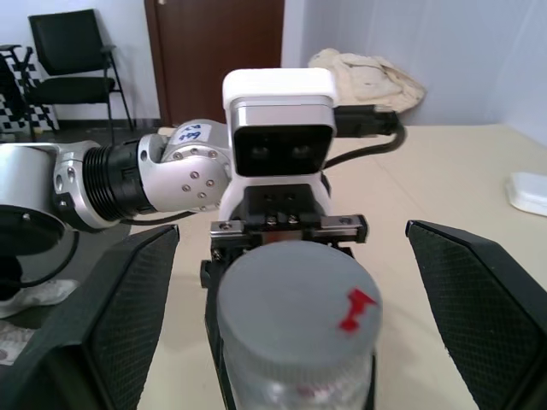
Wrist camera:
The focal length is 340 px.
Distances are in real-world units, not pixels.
Between point (363, 319) and point (40, 237), the distance is 0.231 m.
From the viewpoint of this photo, the grey lid at (294, 295) is 0.083 m away.
The distance between the lens and point (321, 225) is 0.149 m.
